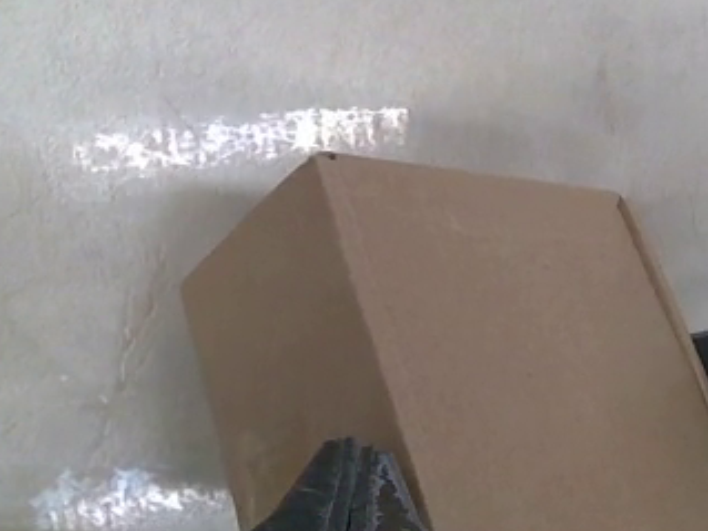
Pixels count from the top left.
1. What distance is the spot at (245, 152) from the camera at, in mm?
248 mm
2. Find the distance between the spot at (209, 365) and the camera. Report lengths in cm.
19.5 cm
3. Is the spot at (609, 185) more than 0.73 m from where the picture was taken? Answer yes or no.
no
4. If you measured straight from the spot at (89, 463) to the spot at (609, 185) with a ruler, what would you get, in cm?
18.8 cm
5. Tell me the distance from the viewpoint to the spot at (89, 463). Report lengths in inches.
9.4 in
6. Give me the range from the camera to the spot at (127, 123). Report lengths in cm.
23.6 cm
